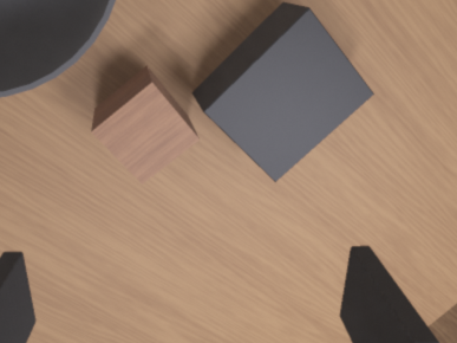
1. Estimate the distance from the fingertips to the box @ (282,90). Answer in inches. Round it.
Close to 7 inches.
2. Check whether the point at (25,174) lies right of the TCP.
nope
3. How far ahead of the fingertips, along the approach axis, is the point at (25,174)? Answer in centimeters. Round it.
Something like 20 centimeters.
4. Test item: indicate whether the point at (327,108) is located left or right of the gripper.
Hmm, right.
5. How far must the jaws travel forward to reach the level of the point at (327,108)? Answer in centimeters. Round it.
The point at (327,108) is 18 centimeters ahead.
